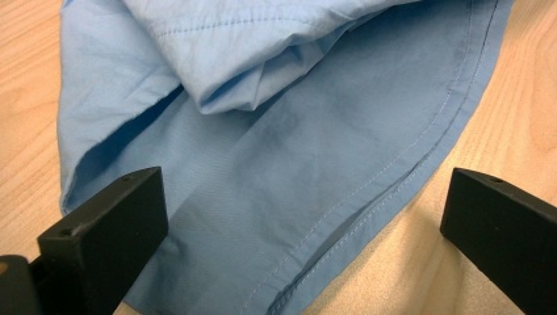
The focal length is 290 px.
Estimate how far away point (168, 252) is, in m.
0.09
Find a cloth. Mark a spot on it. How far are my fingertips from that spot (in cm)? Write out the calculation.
Where the fingertips would meet: pixel (302, 176), depth ≈ 11.4 cm
Cloth: pixel (296, 197), depth ≈ 9.9 cm
Forward = object depth − fingertip depth = 9.9 − 11.4 = -1.5 cm
Right of the fingertips ≈ -0.3 cm
Down from the fingertips ≈ 0.6 cm
Distance = √(forward² + right² + down²) = √((-1.5)² + (-0.3)² + 0.6²) = 1.6 cm
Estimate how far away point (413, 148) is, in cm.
10.9
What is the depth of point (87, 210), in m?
0.06
